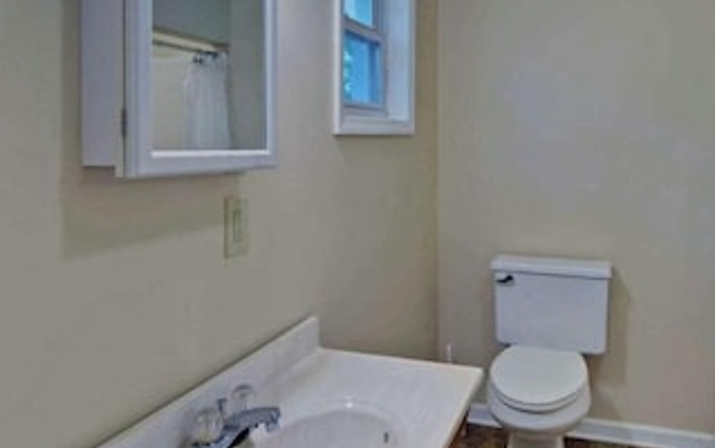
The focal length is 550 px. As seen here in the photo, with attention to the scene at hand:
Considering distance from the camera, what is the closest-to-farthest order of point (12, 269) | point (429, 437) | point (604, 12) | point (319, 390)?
point (12, 269) < point (429, 437) < point (319, 390) < point (604, 12)

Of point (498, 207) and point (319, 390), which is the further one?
point (498, 207)

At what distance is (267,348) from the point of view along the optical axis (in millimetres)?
1401

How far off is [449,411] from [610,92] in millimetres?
1701

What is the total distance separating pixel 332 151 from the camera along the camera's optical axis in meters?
1.70

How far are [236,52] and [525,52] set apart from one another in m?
1.68

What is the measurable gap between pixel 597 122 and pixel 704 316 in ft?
3.14

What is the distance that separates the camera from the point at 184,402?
3.82ft

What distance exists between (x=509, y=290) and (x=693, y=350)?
834 millimetres

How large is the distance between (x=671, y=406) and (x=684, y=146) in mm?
1145

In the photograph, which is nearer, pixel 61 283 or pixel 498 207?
pixel 61 283

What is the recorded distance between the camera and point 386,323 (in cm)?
213

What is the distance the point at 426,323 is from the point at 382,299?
59 centimetres

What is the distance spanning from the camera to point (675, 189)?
2230 mm

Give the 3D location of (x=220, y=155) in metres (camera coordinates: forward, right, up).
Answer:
(1.10, -0.25, 0.14)

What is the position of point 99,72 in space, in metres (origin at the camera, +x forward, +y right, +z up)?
(0.89, -0.39, 0.24)

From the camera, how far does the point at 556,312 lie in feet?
7.78

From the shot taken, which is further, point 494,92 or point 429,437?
point 494,92

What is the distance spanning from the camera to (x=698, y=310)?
2.28 metres

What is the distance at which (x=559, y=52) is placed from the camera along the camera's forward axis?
234cm

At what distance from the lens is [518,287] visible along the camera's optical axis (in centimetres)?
242

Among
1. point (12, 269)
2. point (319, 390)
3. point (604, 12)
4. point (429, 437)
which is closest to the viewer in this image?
point (12, 269)

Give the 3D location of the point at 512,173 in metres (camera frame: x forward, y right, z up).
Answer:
(2.52, 0.75, 0.25)
